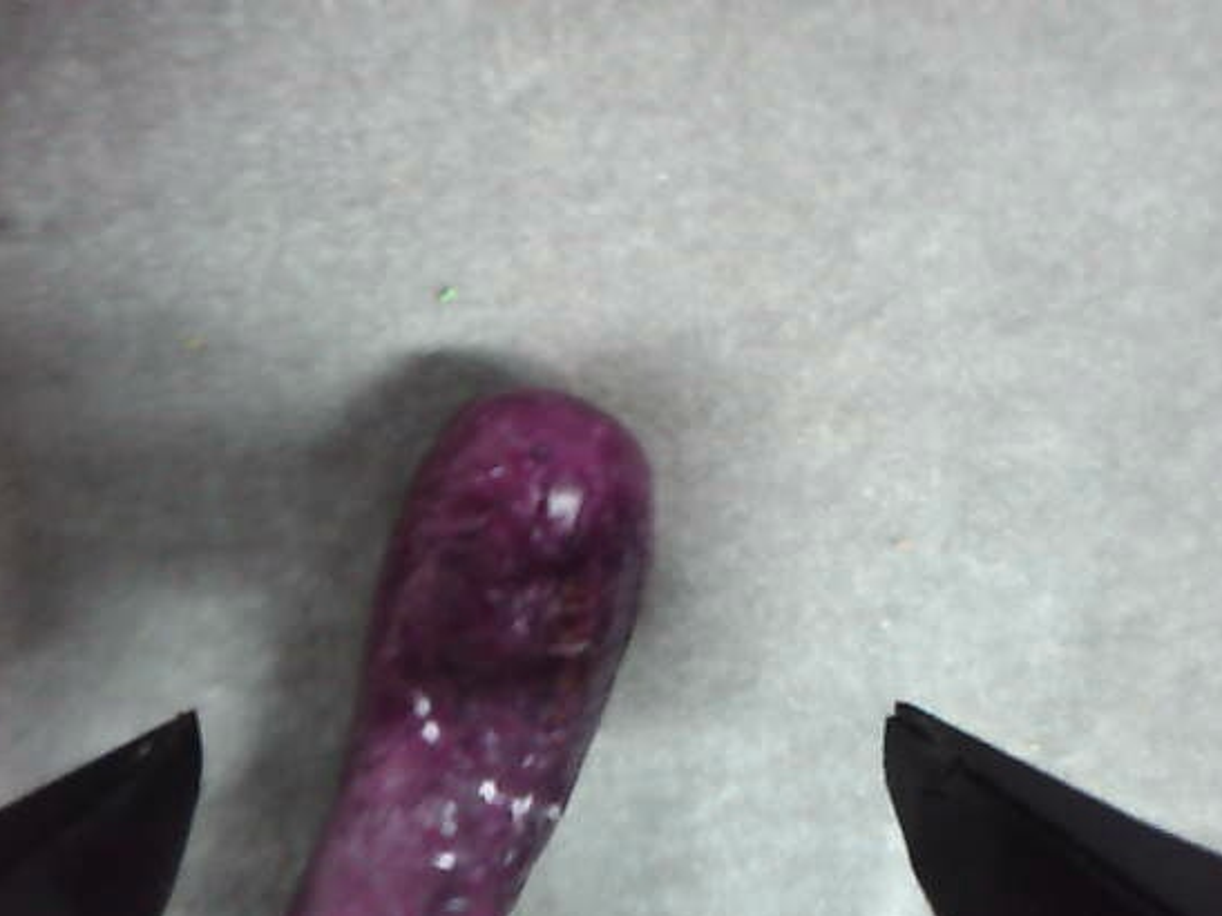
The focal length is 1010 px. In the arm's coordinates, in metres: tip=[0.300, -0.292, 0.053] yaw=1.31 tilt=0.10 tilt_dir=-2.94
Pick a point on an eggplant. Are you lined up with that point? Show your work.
Eggplant: at (485, 738)
Spot straight below the gripper: (549, 701)
Offset right in the image ≈ -0.009 m
Offset up in the image ≈ -0.005 m
Image right, in the arm's axes = (cos(yaw), sin(yaw)) = (cos(1.31), sin(1.31)) = (0.258, 0.966)
Image up, in the arm's axes = (-sin(yaw), cos(yaw)) = (-0.966, 0.258)
Move = offset right × image right + offset up × image up = -0.009 × (0.258, 0.966) + (-0.005) × (-0.966, 0.258) = (0.003, -0.010) m
Goal = tip + move = (0.300, -0.292) + (0.003, -0.010) = (0.303, -0.302) m
Distance to move = √(0.003² + (-0.010)²) = 0.010 m
Lined up (within 0.02 m)? 0.010 < 0.02, so yes
